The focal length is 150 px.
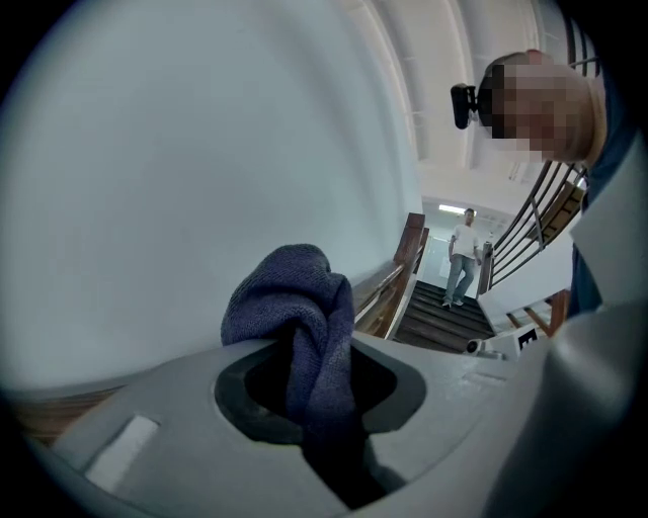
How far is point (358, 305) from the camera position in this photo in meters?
0.389

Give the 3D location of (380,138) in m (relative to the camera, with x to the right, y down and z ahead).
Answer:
(0.210, -0.448, 0.467)

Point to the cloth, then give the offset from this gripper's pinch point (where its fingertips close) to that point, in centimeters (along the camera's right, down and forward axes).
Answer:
[296, 324], offset (-2.4, -1.5, -2.6)

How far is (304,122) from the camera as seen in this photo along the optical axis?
0.221 m

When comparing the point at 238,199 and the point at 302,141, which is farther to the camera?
the point at 302,141

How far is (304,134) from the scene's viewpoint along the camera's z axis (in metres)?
0.229

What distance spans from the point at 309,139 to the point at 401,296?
1.070 meters

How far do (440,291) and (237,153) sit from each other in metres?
3.013

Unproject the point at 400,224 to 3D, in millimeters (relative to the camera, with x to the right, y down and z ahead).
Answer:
(547, -241, 1017)

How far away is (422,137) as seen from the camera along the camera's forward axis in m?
2.997

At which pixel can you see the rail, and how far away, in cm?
[395,273], 74.3 cm

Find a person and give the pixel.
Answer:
(464, 258)

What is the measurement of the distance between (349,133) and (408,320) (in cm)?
176.0

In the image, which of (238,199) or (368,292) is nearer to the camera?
(238,199)

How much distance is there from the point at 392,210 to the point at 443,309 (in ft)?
6.161

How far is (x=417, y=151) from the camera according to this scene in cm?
339.8

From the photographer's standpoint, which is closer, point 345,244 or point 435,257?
point 345,244

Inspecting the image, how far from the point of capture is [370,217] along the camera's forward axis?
1.779ft

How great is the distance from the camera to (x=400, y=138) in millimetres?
654

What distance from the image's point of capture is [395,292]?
0.967m
